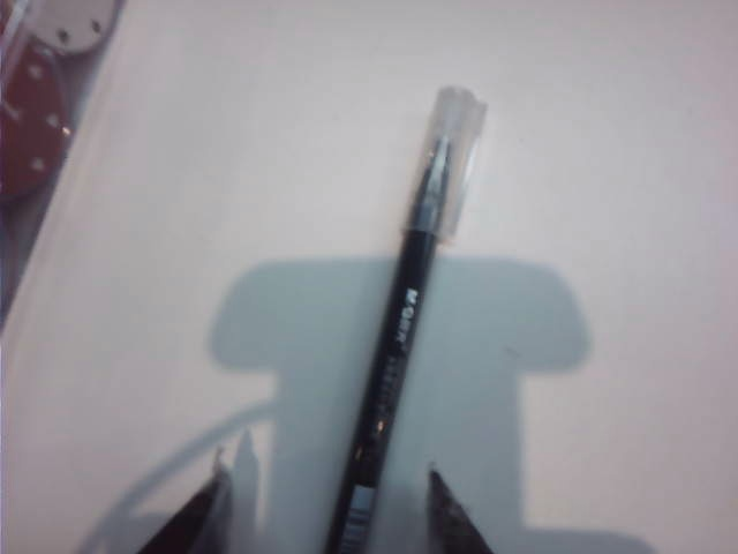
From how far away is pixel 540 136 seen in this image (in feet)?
0.412

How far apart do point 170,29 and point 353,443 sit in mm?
121

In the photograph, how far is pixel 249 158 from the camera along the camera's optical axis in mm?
133

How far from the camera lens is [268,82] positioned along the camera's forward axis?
138mm

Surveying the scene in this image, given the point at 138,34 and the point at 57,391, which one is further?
the point at 138,34

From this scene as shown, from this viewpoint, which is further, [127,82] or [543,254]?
[127,82]

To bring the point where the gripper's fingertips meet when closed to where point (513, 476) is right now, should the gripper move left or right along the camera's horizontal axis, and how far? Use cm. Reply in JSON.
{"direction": "right", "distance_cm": 3.7}

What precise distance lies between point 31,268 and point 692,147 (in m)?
0.161

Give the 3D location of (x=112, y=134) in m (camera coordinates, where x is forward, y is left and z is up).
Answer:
(0.139, 0.069, 0.037)

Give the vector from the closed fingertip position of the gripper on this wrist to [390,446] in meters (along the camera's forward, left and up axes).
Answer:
(0.016, -0.012, 0.001)

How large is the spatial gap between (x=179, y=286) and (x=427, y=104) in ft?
0.247

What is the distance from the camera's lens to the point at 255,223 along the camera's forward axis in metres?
0.128

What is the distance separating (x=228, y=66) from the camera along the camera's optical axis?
140 millimetres

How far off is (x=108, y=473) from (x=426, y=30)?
0.131 metres

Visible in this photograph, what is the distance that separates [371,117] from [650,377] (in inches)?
3.43

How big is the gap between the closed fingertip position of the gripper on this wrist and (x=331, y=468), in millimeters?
16

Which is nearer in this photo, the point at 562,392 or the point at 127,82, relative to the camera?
the point at 562,392

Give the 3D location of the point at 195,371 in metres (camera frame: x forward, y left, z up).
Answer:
(0.120, 0.041, -0.022)

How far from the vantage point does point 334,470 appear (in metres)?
0.111

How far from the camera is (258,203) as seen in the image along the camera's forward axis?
129 millimetres

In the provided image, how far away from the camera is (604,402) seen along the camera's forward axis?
109 mm

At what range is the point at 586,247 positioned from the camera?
0.118 meters

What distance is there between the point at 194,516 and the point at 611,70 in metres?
0.130

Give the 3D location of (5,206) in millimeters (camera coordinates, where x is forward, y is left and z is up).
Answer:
(124, 87, 16)
